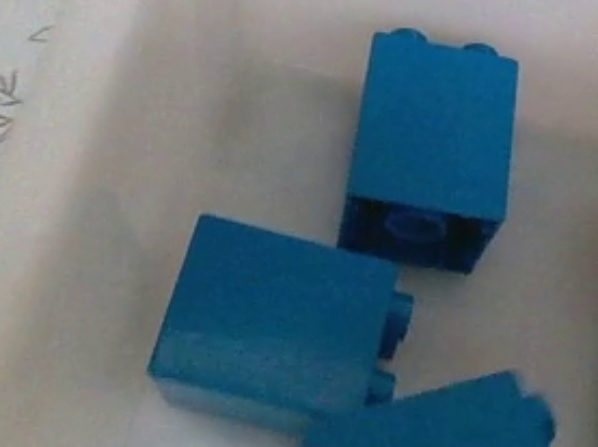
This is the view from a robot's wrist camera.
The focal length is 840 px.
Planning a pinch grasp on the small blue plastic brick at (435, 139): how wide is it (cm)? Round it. The small blue plastic brick at (435, 139): about 3cm.
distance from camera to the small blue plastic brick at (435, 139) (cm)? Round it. Maybe 17cm.
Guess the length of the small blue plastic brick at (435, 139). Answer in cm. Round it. I'd guess 5cm.
